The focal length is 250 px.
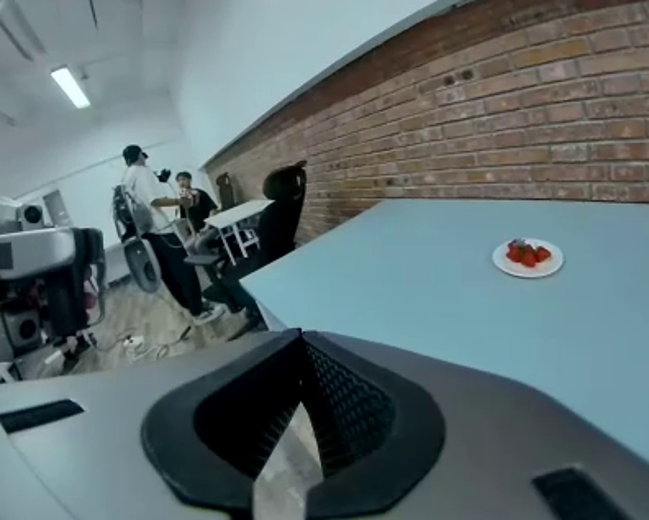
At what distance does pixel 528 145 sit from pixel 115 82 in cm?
438.7

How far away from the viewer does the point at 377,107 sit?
93.8 cm

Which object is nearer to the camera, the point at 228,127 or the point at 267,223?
the point at 267,223

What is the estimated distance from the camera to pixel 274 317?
0.624 metres

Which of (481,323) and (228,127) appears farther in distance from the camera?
(228,127)

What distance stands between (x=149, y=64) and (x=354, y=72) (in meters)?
3.283

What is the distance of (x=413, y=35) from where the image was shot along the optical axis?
64.0cm

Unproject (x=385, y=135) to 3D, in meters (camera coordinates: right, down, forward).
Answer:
(0.283, -0.539, 0.990)

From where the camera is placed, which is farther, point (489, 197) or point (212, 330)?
point (212, 330)

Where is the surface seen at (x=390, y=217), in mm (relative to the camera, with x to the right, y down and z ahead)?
(261, -161, 947)

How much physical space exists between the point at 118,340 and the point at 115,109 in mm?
3464

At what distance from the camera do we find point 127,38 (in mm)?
1502

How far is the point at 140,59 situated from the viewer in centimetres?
197.8

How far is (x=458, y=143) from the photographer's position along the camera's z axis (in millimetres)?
779

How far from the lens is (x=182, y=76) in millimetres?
2319

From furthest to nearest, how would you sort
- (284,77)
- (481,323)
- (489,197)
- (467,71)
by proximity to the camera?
(284,77) > (489,197) > (467,71) > (481,323)

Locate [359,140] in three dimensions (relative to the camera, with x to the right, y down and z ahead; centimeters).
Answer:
(18.2, -57.8, 111.3)

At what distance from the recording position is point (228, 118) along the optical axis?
1825 mm

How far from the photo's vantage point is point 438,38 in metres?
0.595

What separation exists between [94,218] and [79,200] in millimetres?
382

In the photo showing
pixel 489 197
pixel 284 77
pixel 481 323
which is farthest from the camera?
pixel 284 77

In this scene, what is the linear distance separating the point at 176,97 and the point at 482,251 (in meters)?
4.366

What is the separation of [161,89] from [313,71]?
3817 mm
